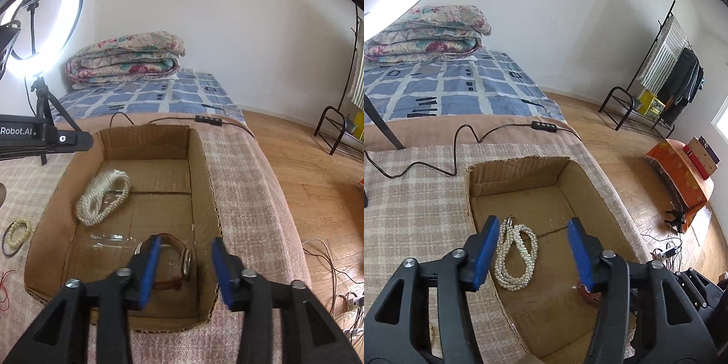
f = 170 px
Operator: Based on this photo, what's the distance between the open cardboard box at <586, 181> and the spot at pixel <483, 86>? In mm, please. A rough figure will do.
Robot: 502 millimeters
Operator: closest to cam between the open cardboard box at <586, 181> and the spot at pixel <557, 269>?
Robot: the spot at pixel <557, 269>
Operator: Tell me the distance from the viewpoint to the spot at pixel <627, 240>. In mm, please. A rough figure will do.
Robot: 207 millimeters
